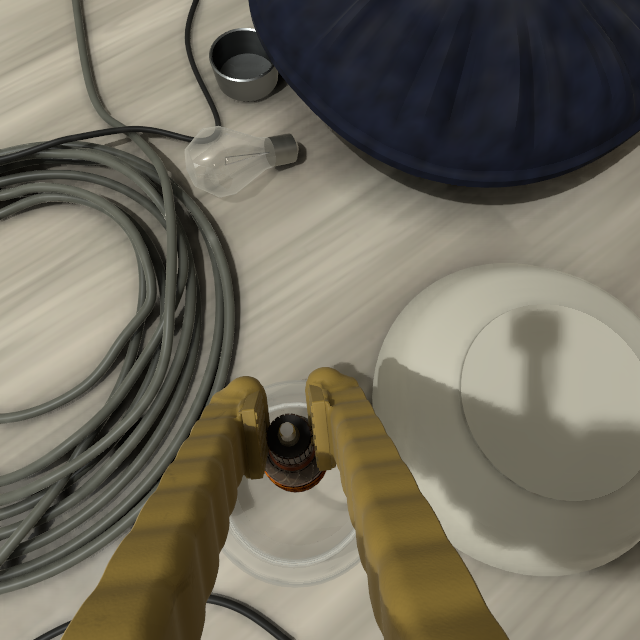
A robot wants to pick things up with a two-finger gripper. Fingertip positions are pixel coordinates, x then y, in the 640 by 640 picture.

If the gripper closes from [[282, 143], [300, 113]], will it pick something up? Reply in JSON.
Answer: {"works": false, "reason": "finger_hits_object"}

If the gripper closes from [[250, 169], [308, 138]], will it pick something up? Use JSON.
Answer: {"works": true}

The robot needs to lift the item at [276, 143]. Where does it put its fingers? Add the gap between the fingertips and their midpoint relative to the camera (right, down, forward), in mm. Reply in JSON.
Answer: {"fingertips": [[249, 158], [310, 153]], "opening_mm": 57, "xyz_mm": [-38, -155, 418]}

